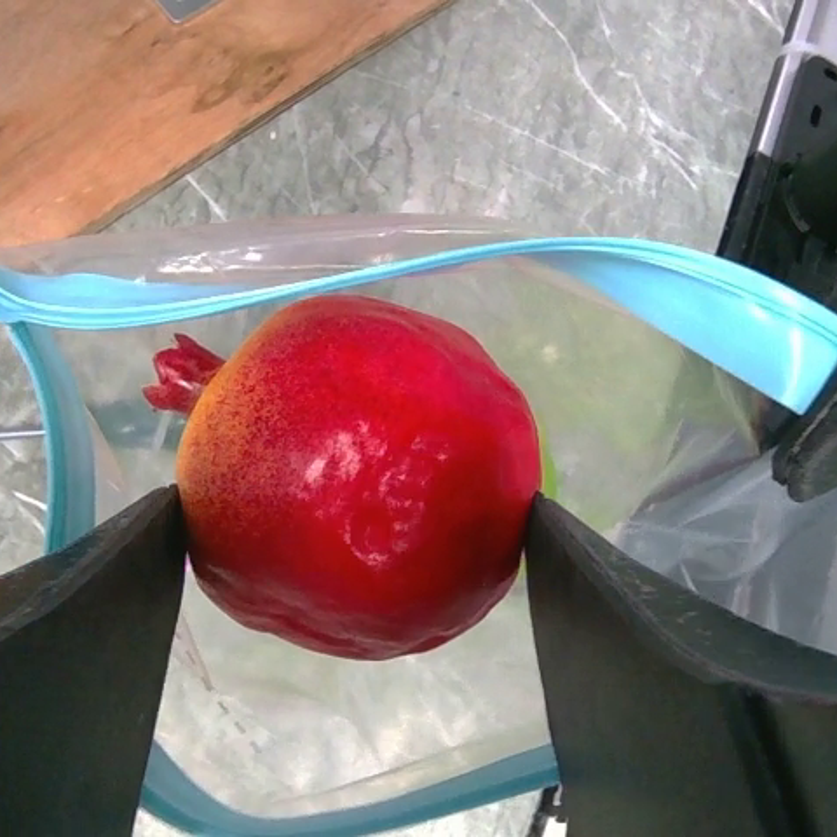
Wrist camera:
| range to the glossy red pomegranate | 0.122 m |
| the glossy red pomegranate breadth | 0.066 m |
